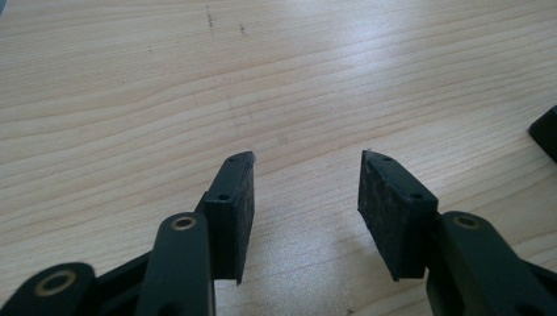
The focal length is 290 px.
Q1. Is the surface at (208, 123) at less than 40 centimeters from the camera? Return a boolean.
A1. true

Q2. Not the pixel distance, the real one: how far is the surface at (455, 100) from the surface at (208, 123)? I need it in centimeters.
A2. Roughly 14.0 centimeters.

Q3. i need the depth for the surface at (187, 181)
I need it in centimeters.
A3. The camera is 13.5 centimeters from the surface at (187, 181).

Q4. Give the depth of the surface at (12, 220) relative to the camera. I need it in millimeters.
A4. Estimated at 125 millimeters.

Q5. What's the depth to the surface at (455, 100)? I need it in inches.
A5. Approximately 6.4 inches.

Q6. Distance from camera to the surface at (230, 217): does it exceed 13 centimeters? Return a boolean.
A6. false

